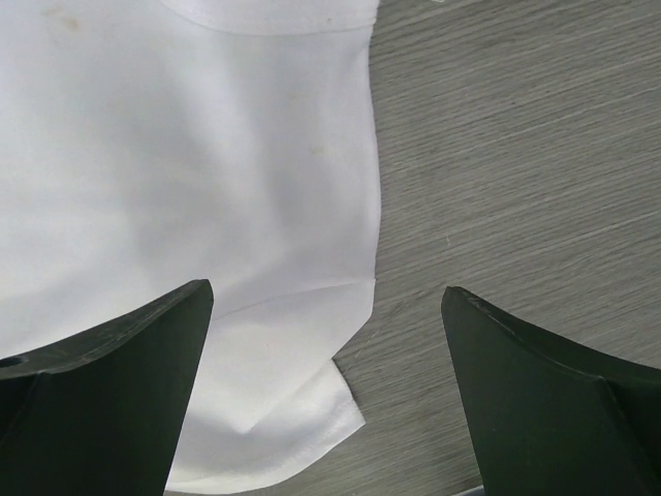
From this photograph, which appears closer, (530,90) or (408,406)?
(530,90)

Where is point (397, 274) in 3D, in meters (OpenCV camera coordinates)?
(0.035, 0.014, 0.217)

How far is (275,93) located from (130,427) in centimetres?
14.5

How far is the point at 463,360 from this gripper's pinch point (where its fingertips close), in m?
0.052

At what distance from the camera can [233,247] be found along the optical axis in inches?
7.89

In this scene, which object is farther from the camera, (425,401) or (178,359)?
(425,401)

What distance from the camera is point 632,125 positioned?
0.694ft

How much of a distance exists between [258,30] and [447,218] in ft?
0.417

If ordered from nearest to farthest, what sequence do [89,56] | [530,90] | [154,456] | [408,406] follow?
[154,456] < [89,56] < [530,90] < [408,406]

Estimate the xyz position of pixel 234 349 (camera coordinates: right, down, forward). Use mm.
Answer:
(-52, 55, 216)

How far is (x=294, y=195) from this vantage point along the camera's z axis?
7.77 inches

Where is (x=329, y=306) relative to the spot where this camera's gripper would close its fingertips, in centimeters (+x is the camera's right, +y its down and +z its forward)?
(0.2, 1.3, 6.7)

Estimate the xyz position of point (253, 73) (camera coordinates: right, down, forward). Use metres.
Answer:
(-0.035, -0.077, 0.180)

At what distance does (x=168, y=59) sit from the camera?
17.3 cm

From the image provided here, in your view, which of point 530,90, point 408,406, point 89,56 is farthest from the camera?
point 408,406

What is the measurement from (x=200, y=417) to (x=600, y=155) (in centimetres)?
26.0

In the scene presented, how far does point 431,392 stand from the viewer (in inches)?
9.48

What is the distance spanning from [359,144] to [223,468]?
0.199 meters

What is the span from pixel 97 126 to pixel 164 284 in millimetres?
78

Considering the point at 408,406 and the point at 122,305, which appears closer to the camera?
the point at 122,305

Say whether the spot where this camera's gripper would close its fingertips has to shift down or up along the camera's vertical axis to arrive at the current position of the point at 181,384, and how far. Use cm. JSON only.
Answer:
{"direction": "down", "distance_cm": 2.4}

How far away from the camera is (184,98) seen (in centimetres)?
17.8

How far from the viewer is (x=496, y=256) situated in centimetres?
22.2

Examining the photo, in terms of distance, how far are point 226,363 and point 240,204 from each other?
8.7cm

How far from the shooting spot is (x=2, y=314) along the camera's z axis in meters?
0.193

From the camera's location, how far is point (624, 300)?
0.794 ft

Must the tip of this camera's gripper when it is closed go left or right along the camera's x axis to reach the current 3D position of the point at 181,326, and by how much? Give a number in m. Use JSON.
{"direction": "left", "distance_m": 0.043}
